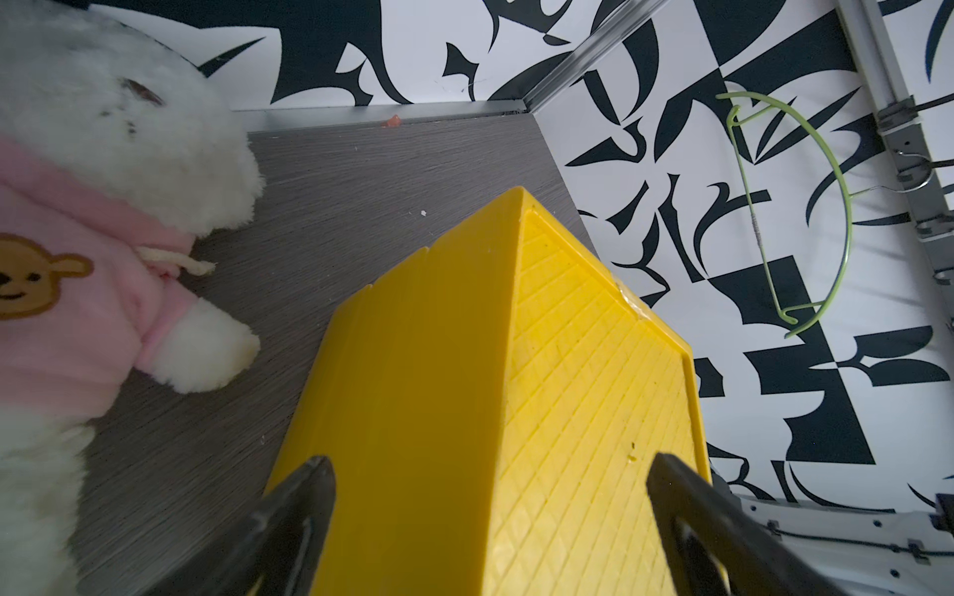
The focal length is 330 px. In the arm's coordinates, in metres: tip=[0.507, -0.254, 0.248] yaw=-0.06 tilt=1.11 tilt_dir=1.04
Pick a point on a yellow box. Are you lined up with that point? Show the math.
Yellow box: pixel (498, 394)
Going straight down, the gripper lands at: (390, 471)
Gap right in the image ~ 0.012 m
Gap up in the image ~ 0.024 m
Image right, in the arm's axes = (cos(yaw), sin(yaw)) = (cos(-0.06), sin(-0.06)) = (0.998, -0.060)
Image up, in the arm's axes = (-sin(yaw), cos(yaw)) = (0.060, 0.998)
Move = gap right * image right + gap up * image up = 0.012 * (0.998, -0.060) + 0.024 * (0.060, 0.998) = (0.013, 0.023) m
Target = tip + move = (0.507, -0.254) + (0.013, 0.023) = (0.520, -0.231) m
Length of the move = sqrt(0.013**2 + 0.023**2) = 0.026 m
Lined up (within 0.02 m)? 0.026 >= 0.02, so no
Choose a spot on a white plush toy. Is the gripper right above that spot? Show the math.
White plush toy: pixel (130, 170)
Going straight down, the gripper lands at: (390, 471)
Gap right in the image ~ -0.118 m
Gap up in the image ~ 0.119 m
Image right, in the arm's axes = (cos(yaw), sin(yaw)) = (cos(-0.06), sin(-0.06)) = (0.998, -0.060)
Image up, in the arm's axes = (-sin(yaw), cos(yaw)) = (0.060, 0.998)
Move = gap right * image right + gap up * image up = -0.118 * (0.998, -0.060) + 0.119 * (0.060, 0.998) = (-0.111, 0.126) m
Target = tip + move = (0.507, -0.254) + (-0.111, 0.126) = (0.396, -0.128) m
Length of the move = sqrt((-0.111)**2 + 0.126**2) = 0.168 m
Lined up (within 0.02 m)? 0.168 >= 0.02, so no
